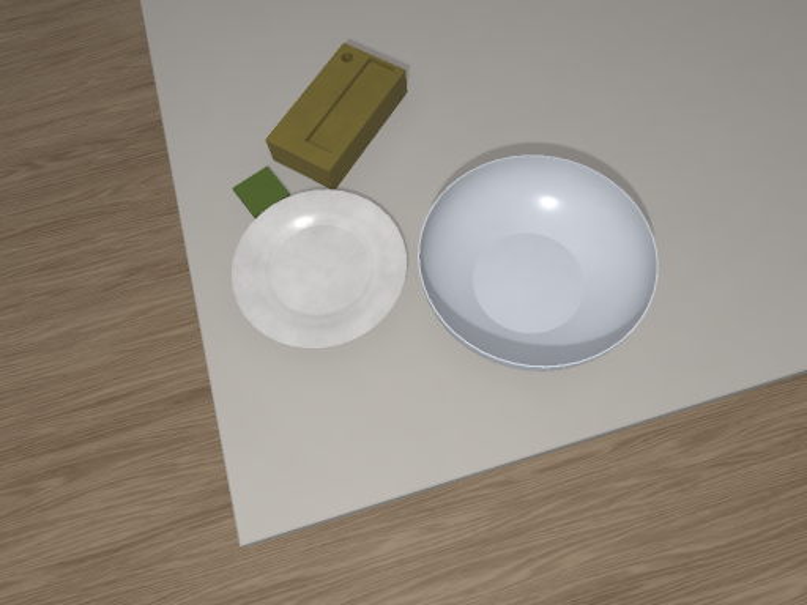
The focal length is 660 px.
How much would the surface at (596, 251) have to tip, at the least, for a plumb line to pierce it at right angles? About 31°.
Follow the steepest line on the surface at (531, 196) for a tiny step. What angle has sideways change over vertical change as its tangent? About 50°.
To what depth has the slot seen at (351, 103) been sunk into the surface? About 0.3 inches.
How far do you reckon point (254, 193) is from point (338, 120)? About 5.5 inches.
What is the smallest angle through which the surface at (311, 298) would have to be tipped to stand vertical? About 90°.
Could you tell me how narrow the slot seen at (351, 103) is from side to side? About 1.5 inches.
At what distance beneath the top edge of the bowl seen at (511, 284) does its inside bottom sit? About 2.8 inches.
